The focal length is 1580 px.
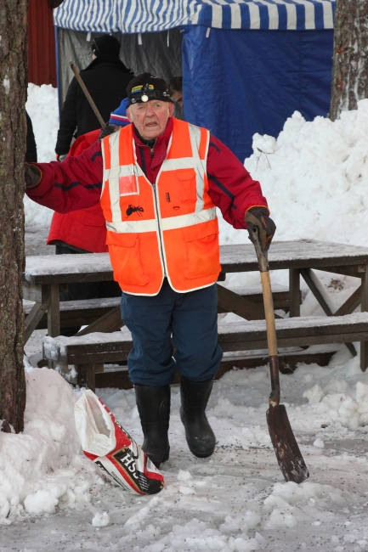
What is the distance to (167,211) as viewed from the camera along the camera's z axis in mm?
6918

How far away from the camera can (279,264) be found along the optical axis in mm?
9609

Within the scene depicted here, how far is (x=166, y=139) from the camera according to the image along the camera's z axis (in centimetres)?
700

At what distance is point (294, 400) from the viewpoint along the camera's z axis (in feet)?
31.2

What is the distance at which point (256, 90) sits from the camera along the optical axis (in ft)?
66.2

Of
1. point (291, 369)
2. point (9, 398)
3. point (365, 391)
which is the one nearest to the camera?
point (9, 398)

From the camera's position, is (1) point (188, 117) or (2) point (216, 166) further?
(1) point (188, 117)

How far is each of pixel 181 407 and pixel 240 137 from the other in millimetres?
12399

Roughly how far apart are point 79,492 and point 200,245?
1.37m

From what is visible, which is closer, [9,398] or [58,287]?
[9,398]

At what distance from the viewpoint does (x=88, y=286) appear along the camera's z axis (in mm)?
10820

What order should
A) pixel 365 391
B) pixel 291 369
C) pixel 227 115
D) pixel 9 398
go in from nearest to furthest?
pixel 9 398, pixel 365 391, pixel 291 369, pixel 227 115

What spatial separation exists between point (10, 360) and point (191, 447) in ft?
4.24

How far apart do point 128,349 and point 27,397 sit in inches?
70.3

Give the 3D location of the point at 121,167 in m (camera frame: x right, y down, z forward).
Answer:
(-0.28, -0.48, 7.02)

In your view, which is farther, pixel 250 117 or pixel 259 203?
pixel 250 117

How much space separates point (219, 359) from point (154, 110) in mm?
1304

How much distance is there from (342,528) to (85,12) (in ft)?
59.2

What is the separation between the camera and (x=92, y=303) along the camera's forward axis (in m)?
10.3

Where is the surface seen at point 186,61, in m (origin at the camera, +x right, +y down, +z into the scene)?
(0.03, -2.69, 19.75)

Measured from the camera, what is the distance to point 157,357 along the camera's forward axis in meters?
7.28

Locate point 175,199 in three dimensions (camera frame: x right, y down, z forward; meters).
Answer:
(-0.04, -0.33, 6.92)

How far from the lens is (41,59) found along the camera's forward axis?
3275cm
